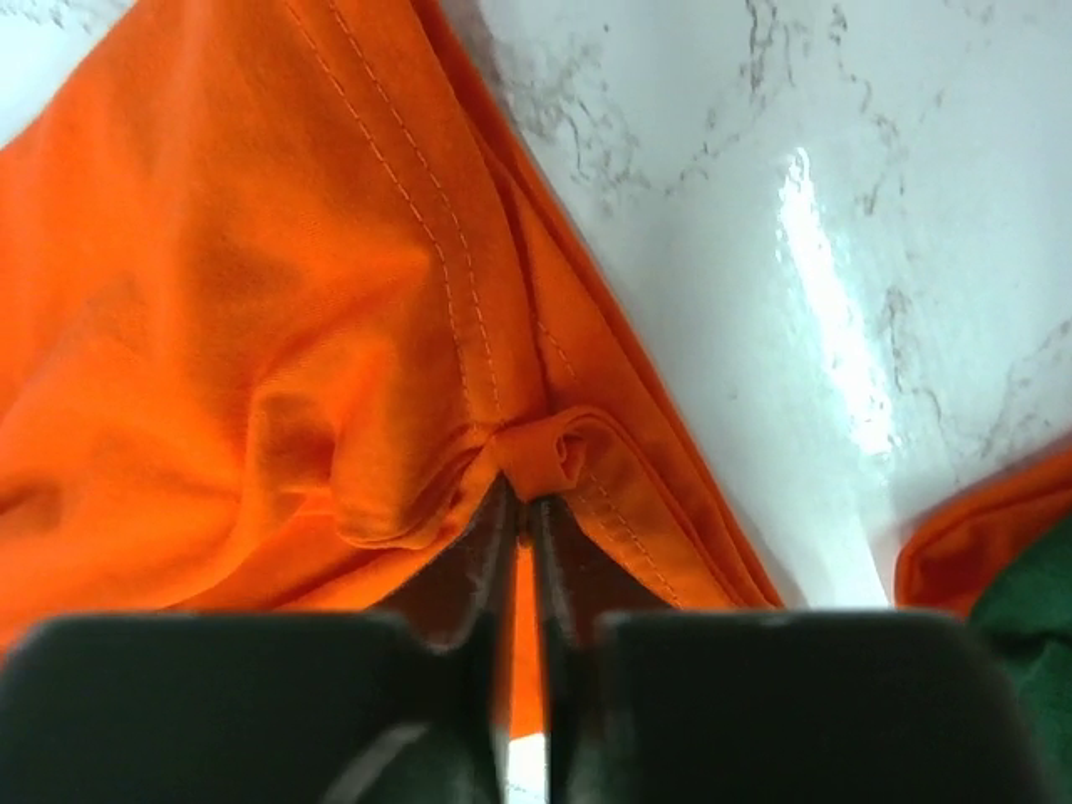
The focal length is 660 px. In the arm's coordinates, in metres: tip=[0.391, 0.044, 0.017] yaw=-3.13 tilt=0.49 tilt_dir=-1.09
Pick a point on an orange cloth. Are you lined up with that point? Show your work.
Orange cloth: pixel (304, 300)
Going straight down, the gripper lands at: (529, 484)
Error right in the image ~ -0.046 m
Error up in the image ~ 0.044 m
Image right, in the arm's axes = (cos(yaw), sin(yaw)) = (cos(-3.13), sin(-3.13)) = (-1.000, -0.012)
Image up, in the arm's axes = (-sin(yaw), cos(yaw)) = (0.012, -1.000)
Move = error right * image right + error up * image up = -0.046 * (-1.000, -0.012) + 0.044 * (0.012, -1.000) = (0.047, -0.043) m
Target = tip + move = (0.391, 0.044) + (0.047, -0.043) = (0.438, 0.001) m
Length of the move = sqrt(0.047**2 + (-0.043)**2) = 0.064 m
Lined up (within 0.02 m)? 0.064 >= 0.02, so no
